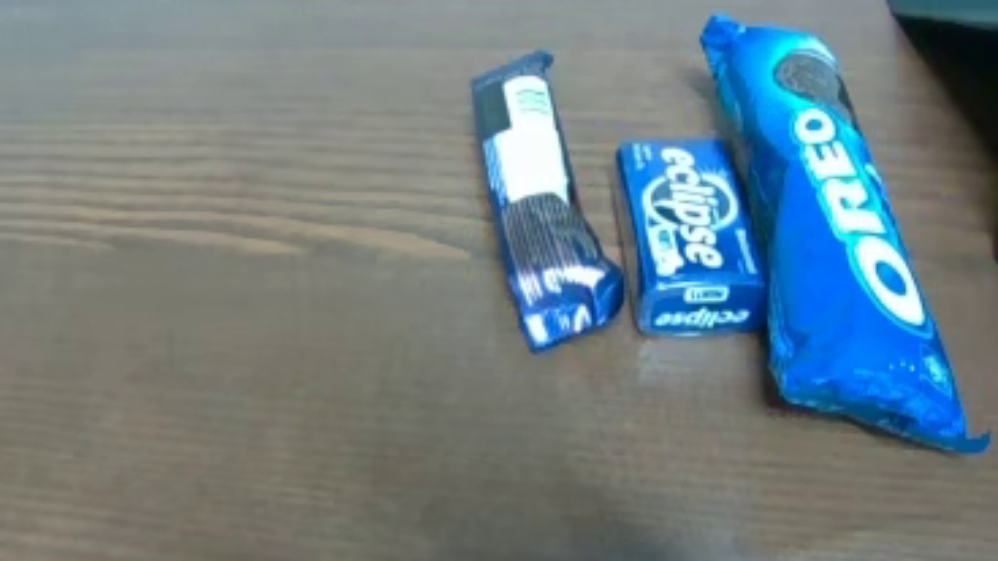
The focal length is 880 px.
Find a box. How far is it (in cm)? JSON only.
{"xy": [695, 269], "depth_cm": 27.2}
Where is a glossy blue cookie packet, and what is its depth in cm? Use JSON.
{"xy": [858, 348], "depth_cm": 23.3}
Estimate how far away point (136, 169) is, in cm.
36.6
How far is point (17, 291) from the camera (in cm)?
32.2
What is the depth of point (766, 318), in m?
0.277
